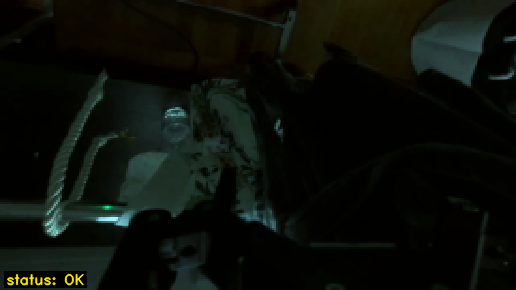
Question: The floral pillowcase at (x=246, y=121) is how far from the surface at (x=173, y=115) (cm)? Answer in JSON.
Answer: {"answer_cm": 28.8}

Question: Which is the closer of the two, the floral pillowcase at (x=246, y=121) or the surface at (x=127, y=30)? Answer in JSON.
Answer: {"answer": "floral pillowcase at (x=246, y=121)"}

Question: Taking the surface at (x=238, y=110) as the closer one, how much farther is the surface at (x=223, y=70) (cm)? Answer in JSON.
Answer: {"answer_cm": 58.5}

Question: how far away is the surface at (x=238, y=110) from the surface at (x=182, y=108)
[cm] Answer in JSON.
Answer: {"answer_cm": 24.6}

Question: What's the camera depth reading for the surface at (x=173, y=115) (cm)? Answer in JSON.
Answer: {"answer_cm": 77.0}

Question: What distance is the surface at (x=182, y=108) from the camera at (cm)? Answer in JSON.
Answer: {"answer_cm": 76.8}

